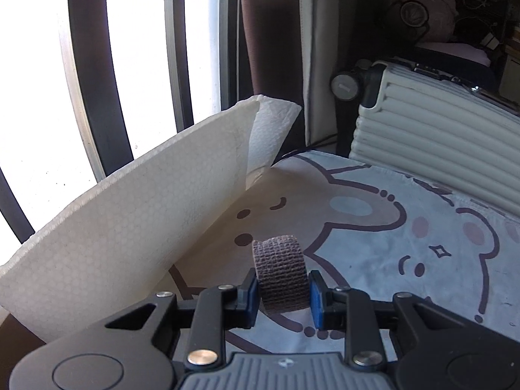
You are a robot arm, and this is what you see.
(1) Toward which side of the frame must the brown bandage roll be moved to get to the bear-print cloth near 383,232? Say left or right.
Solution: Right
(2) Does the brown bandage roll measure under 0.04 m across?
Solution: Yes
(3) Moving the brown bandage roll so it sits at the bear-print cloth near 383,232: farther from the camera, or closer to the camera?
Solution: Farther
